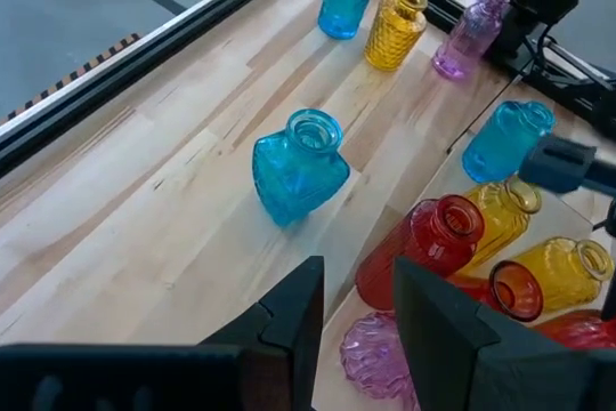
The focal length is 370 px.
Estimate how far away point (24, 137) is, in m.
0.343
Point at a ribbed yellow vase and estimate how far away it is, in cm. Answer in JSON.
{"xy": [399, 23], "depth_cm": 49.9}
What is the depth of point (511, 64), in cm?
63.3
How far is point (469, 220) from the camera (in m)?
0.236
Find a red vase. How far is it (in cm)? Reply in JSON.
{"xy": [435, 235], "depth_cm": 23.7}
